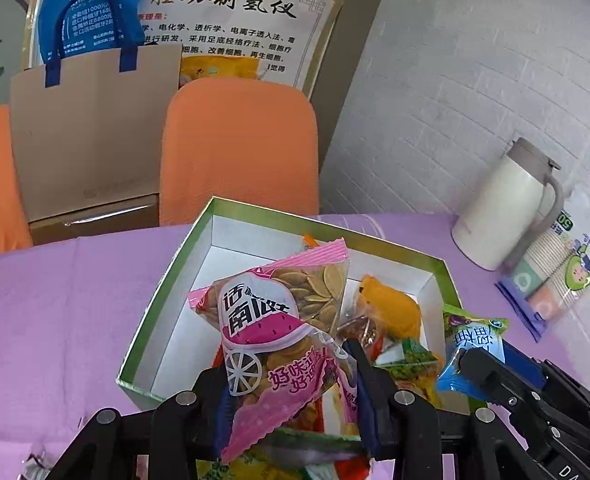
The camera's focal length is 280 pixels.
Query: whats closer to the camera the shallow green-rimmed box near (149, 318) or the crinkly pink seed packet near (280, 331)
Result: The crinkly pink seed packet.
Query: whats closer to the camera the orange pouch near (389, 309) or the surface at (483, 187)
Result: The orange pouch near (389, 309).
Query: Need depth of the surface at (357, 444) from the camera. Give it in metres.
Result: 0.136 m.
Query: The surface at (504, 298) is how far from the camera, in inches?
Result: 15.7 in.
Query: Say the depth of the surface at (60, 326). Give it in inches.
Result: 7.4 in.
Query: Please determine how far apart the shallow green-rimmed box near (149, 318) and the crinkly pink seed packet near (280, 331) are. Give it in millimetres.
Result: 127 mm.
